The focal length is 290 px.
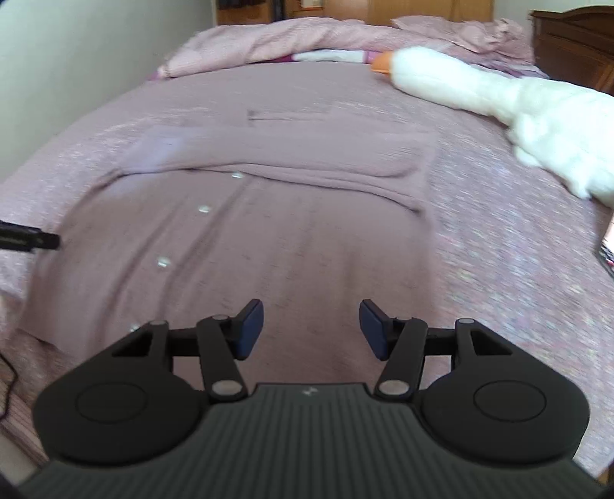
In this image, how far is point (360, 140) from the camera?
37.1 centimetres

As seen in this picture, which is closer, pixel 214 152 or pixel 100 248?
pixel 100 248

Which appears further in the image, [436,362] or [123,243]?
[123,243]

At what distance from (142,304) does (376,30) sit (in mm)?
1169

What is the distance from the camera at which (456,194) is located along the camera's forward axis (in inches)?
11.35

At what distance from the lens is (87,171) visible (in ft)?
1.42

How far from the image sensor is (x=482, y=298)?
205 millimetres

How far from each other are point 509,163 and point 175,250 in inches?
18.33

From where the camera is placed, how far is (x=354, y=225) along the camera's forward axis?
0.866 feet

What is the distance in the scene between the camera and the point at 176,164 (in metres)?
0.36

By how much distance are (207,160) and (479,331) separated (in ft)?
1.19

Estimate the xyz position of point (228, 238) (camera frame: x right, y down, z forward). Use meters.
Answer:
(-0.080, -0.002, 0.266)

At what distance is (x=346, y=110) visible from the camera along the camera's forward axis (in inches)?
18.77

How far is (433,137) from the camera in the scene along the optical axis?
0.37m

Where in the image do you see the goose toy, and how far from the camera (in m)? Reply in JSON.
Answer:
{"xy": [499, 91], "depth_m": 0.401}

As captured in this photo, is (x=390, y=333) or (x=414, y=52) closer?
(x=390, y=333)

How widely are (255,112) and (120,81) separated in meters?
2.25

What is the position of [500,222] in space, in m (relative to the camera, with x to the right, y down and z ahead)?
(0.208, -0.020, 0.267)

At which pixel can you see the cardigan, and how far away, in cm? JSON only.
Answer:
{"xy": [291, 238], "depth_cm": 26.1}
